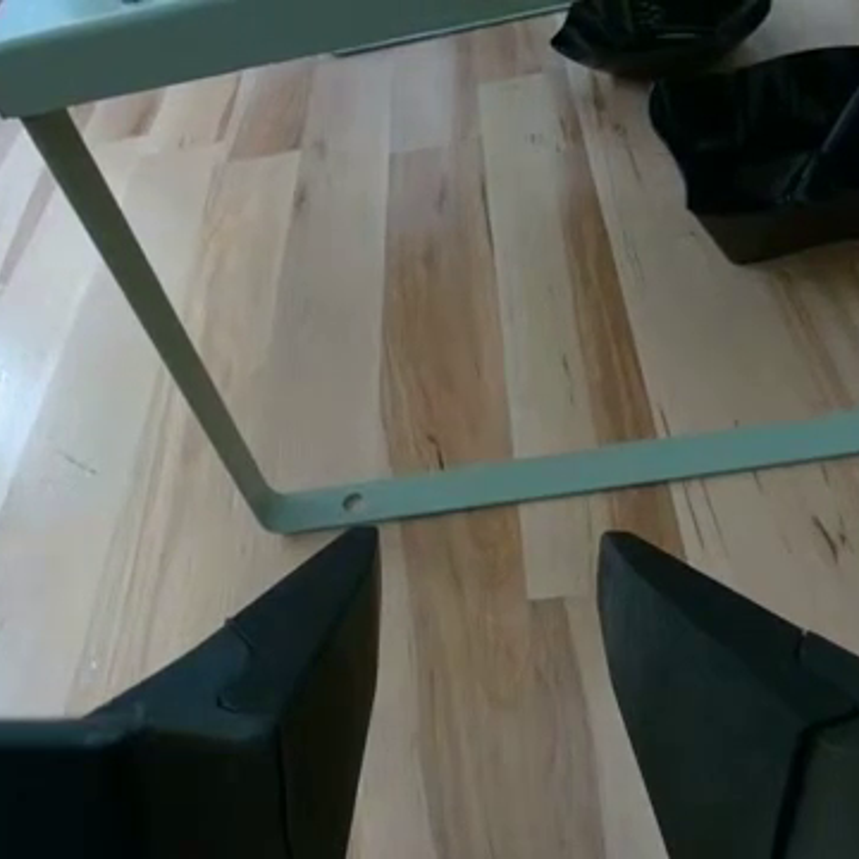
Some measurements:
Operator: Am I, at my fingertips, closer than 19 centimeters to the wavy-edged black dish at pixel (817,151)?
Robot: nope
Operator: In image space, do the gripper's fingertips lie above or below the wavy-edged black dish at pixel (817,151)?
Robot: below
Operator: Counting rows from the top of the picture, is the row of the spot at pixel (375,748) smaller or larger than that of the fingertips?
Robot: larger
